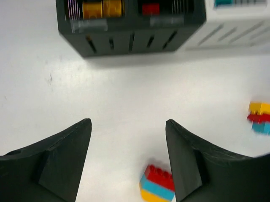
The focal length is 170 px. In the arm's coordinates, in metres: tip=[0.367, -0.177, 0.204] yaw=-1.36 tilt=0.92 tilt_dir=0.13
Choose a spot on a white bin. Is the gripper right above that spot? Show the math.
White bin: pixel (236, 21)
Where the gripper would land: (121, 115)
Gap right in the image ≈ 0.152 m
Gap up in the image ≈ 0.134 m
Image right, in the arm's axes = (cos(yaw), sin(yaw)) = (cos(-1.36), sin(-1.36)) = (0.209, -0.978)
Image up, in the arm's axes = (-sin(yaw), cos(yaw)) = (0.978, 0.209)
Move = gap right * image right + gap up * image up = 0.152 * (0.209, -0.978) + 0.134 * (0.978, 0.209) = (0.163, -0.121) m
Target = tip + move = (0.367, -0.177) + (0.163, -0.121) = (0.530, -0.298) m
Distance to move = sqrt(0.163^2 + (-0.121)^2) = 0.203 m
Lined up (within 0.02 m)? 0.203 >= 0.02, so no
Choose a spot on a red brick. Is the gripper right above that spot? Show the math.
Red brick: pixel (150, 8)
Where the gripper would land: (121, 115)
Gap right in the image ≈ 0.051 m
Gap up in the image ≈ 0.198 m
Image right, in the arm's axes = (cos(yaw), sin(yaw)) = (cos(-1.36), sin(-1.36)) = (0.209, -0.978)
Image up, in the arm's axes = (-sin(yaw), cos(yaw)) = (0.978, 0.209)
Move = gap right * image right + gap up * image up = 0.051 * (0.209, -0.978) + 0.198 * (0.978, 0.209) = (0.204, -0.008) m
Target = tip + move = (0.367, -0.177) + (0.204, -0.008) = (0.571, -0.185) m
Distance to move = sqrt(0.204^2 + (-0.008)^2) = 0.204 m
Lined up (within 0.02 m)? 0.204 >= 0.02, so no
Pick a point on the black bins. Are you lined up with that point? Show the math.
Black bins: pixel (131, 29)
Where the gripper would land: (121, 115)
Gap right in the image ≈ 0.008 m
Gap up in the image ≈ 0.115 m
Image right, in the arm's axes = (cos(yaw), sin(yaw)) = (cos(-1.36), sin(-1.36)) = (0.209, -0.978)
Image up, in the arm's axes = (-sin(yaw), cos(yaw)) = (0.978, 0.209)
Move = gap right * image right + gap up * image up = 0.008 * (0.209, -0.978) + 0.115 * (0.978, 0.209) = (0.114, 0.016) m
Target = tip + move = (0.367, -0.177) + (0.114, 0.016) = (0.481, -0.161) m
Distance to move = sqrt(0.114^2 + 0.016^2) = 0.115 m
Lined up (within 0.02 m)? 0.115 >= 0.02, so no
